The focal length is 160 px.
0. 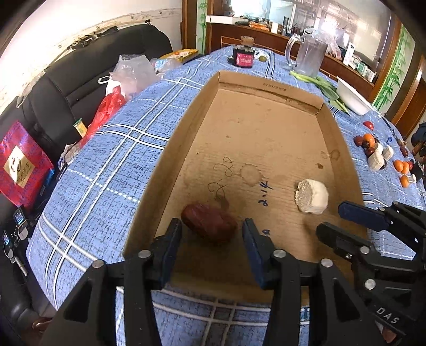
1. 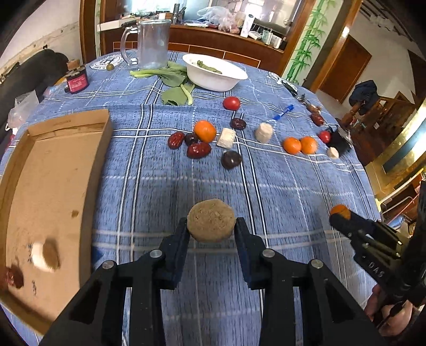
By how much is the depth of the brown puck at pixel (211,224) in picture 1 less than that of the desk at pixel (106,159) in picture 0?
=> 64 mm
